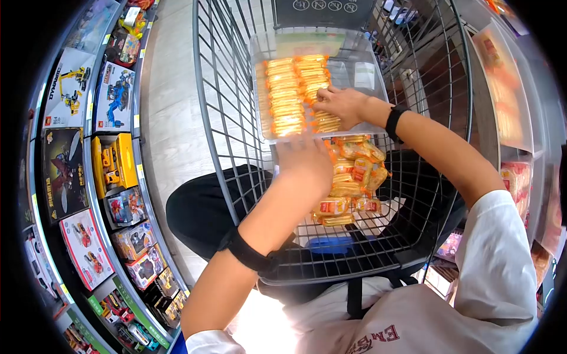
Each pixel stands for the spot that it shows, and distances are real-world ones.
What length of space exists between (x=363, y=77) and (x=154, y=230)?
1.35 metres

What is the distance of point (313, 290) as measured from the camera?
0.37 m

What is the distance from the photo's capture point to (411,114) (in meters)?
0.24

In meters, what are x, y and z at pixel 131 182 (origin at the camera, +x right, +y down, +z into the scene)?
(-0.944, -0.017, 0.719)

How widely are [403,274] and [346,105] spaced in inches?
17.87

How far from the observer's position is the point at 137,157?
769mm

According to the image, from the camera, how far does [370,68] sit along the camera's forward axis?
1.542ft

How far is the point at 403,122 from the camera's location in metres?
0.25

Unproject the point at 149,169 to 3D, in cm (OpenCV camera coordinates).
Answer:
(-102.0, -11.3, 95.1)

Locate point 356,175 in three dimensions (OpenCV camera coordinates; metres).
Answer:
(0.154, -0.025, 0.452)

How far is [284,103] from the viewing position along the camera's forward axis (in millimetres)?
454

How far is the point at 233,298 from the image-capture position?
16.8 cm

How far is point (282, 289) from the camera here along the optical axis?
361mm

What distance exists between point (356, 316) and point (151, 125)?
144.0cm

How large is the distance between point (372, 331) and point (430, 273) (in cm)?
69.0

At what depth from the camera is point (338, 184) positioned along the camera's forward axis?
429 mm
